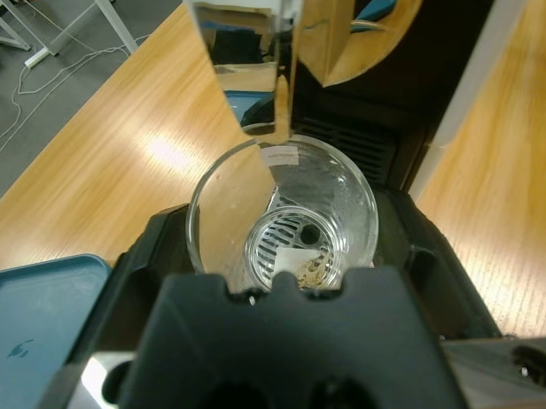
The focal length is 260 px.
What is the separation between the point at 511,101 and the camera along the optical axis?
0.22m

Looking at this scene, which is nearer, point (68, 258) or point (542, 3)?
point (68, 258)

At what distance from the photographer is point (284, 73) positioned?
0.06 meters

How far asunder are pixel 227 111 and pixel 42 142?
6.494 ft

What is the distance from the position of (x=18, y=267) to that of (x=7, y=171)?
1.98 m

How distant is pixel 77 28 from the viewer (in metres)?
2.30

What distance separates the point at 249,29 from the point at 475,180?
0.21 metres

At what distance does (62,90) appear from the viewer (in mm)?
1902

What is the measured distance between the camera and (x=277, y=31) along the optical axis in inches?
2.14

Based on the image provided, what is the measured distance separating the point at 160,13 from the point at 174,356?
2626 mm

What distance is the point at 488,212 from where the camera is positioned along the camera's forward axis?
18.5 centimetres

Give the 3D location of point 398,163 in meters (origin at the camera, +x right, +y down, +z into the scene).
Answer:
(0.053, -0.017, 0.111)

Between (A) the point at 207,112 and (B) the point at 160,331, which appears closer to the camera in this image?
(B) the point at 160,331

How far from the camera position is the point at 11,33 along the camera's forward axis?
2.34 metres

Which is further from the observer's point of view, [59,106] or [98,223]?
[59,106]

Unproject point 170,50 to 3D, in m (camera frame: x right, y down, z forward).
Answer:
(-0.139, -0.208, 0.371)

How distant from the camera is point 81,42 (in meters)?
2.16

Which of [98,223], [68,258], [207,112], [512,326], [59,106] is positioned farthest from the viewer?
[59,106]

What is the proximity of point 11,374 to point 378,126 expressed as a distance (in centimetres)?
33.2

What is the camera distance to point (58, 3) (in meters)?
2.63

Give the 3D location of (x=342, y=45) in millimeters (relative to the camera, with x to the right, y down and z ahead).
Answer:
(17, -38, 65)

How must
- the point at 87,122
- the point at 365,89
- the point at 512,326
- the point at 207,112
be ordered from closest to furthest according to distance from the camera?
1. the point at 365,89
2. the point at 512,326
3. the point at 207,112
4. the point at 87,122

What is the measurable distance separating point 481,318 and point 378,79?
0.232ft
